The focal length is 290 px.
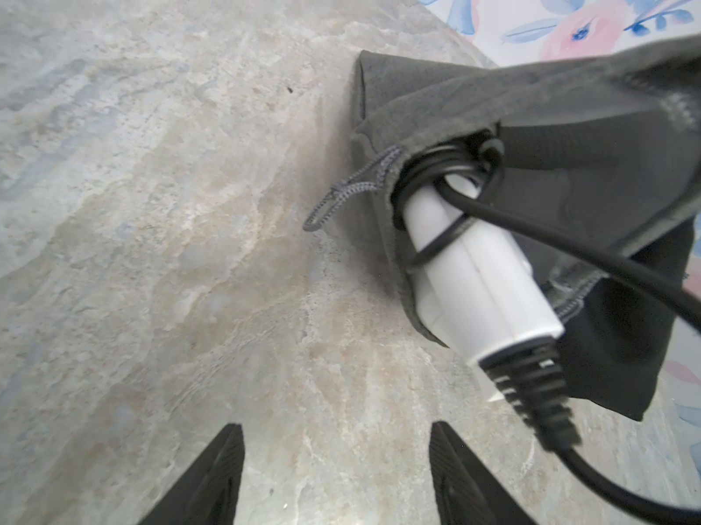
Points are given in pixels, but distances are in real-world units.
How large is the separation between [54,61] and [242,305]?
147mm

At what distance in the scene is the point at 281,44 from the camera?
23.2 centimetres

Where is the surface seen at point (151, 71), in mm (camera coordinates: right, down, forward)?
(-116, -104, 168)

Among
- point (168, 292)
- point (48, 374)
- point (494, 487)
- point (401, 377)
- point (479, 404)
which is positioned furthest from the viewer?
point (479, 404)

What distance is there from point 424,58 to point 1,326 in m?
0.42

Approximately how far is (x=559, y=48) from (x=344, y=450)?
667mm

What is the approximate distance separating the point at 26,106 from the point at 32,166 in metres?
0.03

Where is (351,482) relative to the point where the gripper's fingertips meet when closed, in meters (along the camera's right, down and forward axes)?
(0.004, 0.067, 0.073)

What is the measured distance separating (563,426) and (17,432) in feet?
0.63

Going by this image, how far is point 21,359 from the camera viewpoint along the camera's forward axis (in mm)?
108

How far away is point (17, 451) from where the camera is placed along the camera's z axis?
3.99 inches

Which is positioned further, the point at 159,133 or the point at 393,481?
the point at 393,481

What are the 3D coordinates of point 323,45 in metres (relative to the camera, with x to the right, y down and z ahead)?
(-0.024, -0.179, 0.261)

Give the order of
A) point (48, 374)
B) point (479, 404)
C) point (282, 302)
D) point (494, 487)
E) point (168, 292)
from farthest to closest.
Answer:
point (479, 404)
point (282, 302)
point (168, 292)
point (48, 374)
point (494, 487)

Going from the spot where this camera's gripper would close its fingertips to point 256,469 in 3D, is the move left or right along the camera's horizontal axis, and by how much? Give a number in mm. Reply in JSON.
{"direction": "left", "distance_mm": 43}

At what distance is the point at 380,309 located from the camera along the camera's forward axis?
215 mm

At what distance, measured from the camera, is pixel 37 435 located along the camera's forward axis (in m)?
0.10

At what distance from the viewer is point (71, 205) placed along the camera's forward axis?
13.0cm

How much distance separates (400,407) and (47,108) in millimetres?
250

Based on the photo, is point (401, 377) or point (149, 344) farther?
point (401, 377)

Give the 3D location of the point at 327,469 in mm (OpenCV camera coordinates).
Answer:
(-13, 108, 162)

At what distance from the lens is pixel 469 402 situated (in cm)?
24.0

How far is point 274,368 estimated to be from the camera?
161 millimetres

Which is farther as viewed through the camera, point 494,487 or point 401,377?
point 401,377

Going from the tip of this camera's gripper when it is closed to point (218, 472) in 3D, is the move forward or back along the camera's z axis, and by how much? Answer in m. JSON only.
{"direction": "back", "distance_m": 0.023}

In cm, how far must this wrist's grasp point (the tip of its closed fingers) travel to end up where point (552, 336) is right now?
7.7

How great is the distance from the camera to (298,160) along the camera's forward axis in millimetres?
210
